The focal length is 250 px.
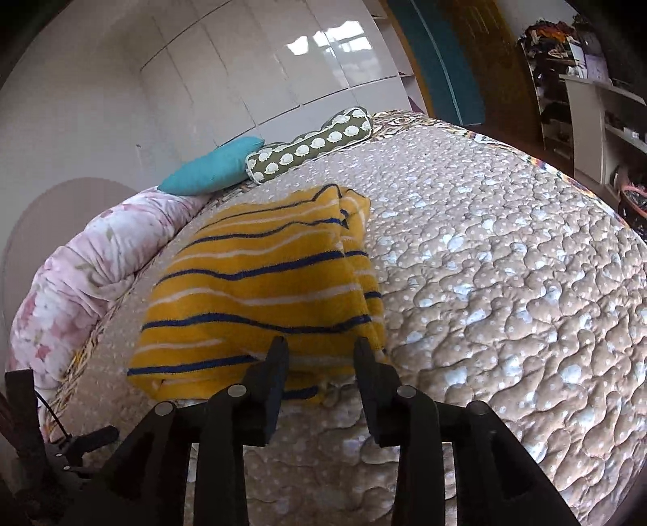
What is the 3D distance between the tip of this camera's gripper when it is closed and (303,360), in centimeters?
1.4

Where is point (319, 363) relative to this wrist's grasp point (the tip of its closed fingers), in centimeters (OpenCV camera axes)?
(-0.1, 1.1, 0.3)

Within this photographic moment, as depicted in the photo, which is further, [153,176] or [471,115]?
[471,115]

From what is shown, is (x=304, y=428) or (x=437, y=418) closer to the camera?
(x=437, y=418)

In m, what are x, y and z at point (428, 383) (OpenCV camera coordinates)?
(0.057, 0.055, 0.112)

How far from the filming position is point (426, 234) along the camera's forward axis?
20.2 cm

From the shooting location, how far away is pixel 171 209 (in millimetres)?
738

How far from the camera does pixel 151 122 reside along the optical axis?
1.612 meters

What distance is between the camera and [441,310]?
5.61 inches

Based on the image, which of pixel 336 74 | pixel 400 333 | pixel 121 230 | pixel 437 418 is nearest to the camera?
pixel 437 418

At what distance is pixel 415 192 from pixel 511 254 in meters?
0.161

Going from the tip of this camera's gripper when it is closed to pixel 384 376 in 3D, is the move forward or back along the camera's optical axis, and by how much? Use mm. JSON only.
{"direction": "back", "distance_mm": 44}

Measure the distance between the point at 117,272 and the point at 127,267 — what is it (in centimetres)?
4.2

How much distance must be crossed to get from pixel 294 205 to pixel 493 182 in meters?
0.227

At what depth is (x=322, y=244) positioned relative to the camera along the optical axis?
0.504 ft

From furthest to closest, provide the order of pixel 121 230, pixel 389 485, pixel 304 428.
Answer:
pixel 121 230 → pixel 304 428 → pixel 389 485

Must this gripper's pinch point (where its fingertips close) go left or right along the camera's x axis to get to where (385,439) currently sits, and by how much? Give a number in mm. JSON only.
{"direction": "right", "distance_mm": 19}

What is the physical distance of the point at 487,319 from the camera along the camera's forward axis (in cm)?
12.1

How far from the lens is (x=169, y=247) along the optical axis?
2.102ft

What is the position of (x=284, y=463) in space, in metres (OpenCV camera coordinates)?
(-0.019, 0.102, 0.107)

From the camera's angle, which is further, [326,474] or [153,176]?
[153,176]

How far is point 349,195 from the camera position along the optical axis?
0.800 ft

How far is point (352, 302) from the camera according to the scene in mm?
133

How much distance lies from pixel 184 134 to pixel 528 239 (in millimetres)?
2593

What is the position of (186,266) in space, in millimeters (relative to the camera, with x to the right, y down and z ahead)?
(-112, -10, 188)

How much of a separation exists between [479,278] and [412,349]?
70mm

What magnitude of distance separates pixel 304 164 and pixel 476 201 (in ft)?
1.909
